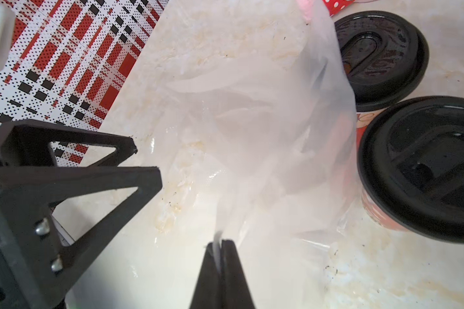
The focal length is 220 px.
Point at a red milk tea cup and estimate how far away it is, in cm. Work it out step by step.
Location: (445, 167)
Endpoints: (443, 95), (443, 241)
Apparent size = 241 - 95 = 146 px
Physical size ≈ 8.3 cm
Distance = focal length * physical size / apparent size = 220 * 8.3 / 146 = 12.5 cm
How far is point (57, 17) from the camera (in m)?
0.534
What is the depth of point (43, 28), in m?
0.518
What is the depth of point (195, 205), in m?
0.397
